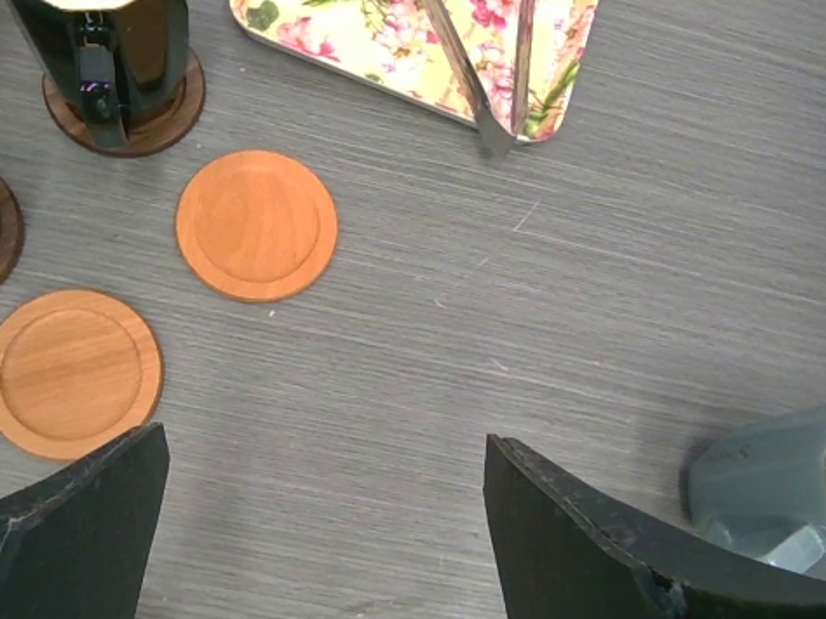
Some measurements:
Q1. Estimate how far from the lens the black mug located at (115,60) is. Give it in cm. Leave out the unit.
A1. 30.0

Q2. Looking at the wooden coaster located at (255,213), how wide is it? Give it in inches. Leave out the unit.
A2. 3.5

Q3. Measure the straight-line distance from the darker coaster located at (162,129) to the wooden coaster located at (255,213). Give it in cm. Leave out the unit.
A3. 7.1

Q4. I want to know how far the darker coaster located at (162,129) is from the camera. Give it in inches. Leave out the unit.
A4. 15.0

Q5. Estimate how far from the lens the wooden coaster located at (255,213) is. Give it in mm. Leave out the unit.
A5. 379

